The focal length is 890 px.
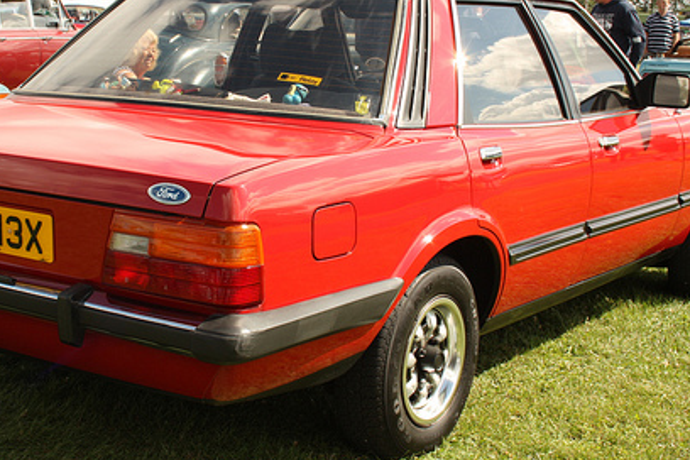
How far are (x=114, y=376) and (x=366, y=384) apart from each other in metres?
0.73

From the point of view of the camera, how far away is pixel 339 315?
2.32 meters

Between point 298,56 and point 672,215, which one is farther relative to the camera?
point 672,215

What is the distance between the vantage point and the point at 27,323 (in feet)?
7.62

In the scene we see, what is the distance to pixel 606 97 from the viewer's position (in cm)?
393

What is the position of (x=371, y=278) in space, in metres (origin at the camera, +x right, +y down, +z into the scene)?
(0.07, 0.13, 2.44)

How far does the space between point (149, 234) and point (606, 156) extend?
2169 millimetres

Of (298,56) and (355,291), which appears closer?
(355,291)

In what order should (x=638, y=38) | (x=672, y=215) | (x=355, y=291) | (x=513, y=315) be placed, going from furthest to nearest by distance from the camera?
1. (x=638, y=38)
2. (x=672, y=215)
3. (x=513, y=315)
4. (x=355, y=291)

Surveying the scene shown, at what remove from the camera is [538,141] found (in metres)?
3.24

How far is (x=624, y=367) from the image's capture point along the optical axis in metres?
3.83

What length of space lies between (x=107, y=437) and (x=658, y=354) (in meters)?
2.41

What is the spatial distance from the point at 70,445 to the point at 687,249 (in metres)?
3.27

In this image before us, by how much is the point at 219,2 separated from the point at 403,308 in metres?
1.32

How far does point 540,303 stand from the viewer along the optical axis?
3.53 metres

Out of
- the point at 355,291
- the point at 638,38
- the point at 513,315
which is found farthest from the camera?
the point at 638,38

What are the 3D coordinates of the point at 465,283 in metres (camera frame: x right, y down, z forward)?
(0.39, 0.17, 2.91)

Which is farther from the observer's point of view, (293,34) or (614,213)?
(614,213)

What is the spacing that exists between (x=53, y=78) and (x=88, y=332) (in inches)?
52.1

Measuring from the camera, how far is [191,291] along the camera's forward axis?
210 centimetres

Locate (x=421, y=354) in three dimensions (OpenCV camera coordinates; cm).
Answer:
(24, 39, 286)

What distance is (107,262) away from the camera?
217 cm

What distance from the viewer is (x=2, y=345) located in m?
2.45
